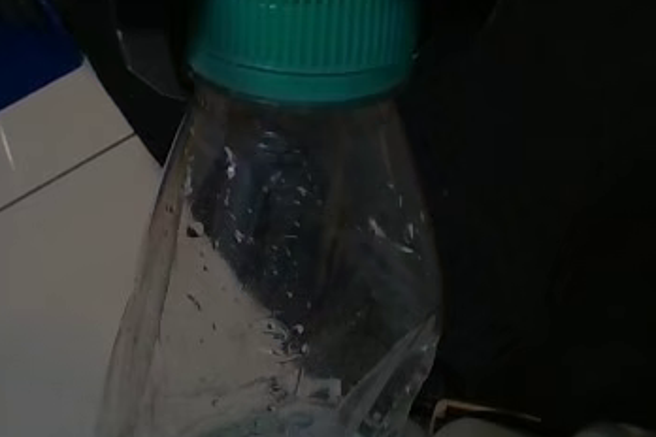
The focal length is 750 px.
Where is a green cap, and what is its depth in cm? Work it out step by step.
Pixel: (306, 17)
Opposite edges: (198, 5), (417, 15)
Span in the image = √((417 − 198)² + (15 − 5)²) = 219 px
Physical span ≈ 2.3 cm
Depth = focal length × physical span / span in the image = 750 × 2.3 / 219 = 7.9 cm
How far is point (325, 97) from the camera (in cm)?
8.0
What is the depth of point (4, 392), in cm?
60.0
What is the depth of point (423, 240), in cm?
10.5
